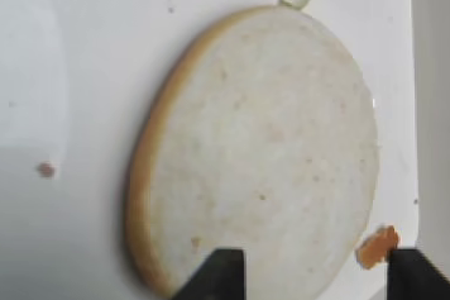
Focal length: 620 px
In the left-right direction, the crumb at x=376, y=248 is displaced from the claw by 0.025 m to the right.
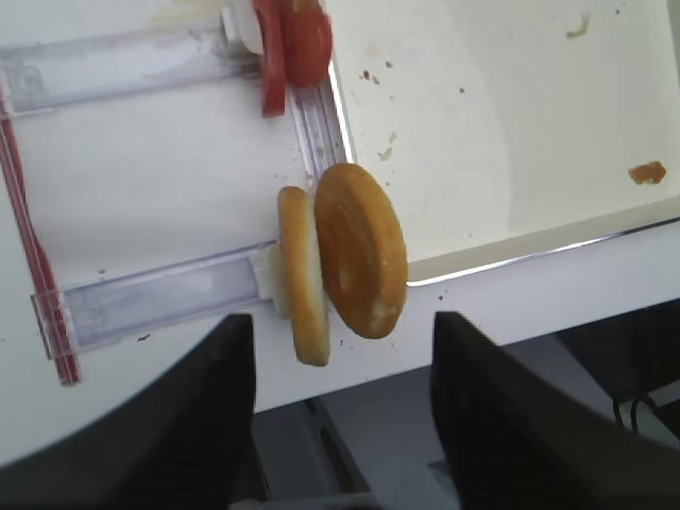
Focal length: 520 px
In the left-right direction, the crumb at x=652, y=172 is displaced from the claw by 0.216 m to the right.
